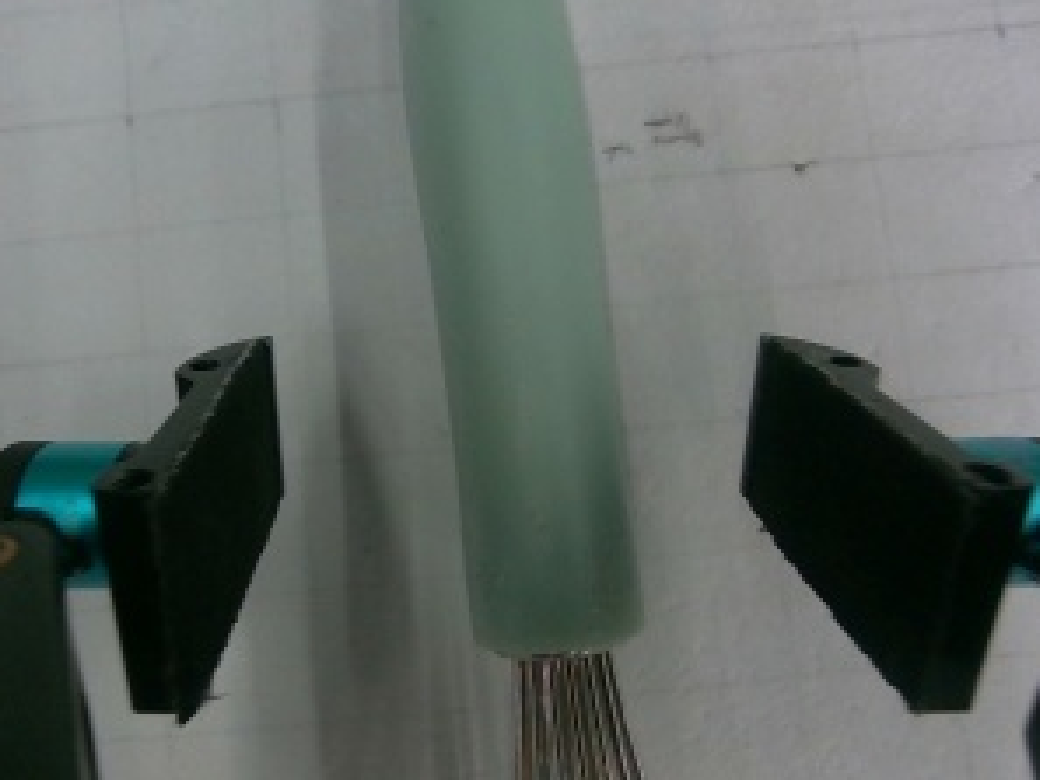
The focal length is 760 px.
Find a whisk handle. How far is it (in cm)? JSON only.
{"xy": [527, 344], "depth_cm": 9.5}
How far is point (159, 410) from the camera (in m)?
0.119
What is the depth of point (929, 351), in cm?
11.7
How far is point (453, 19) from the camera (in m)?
0.102
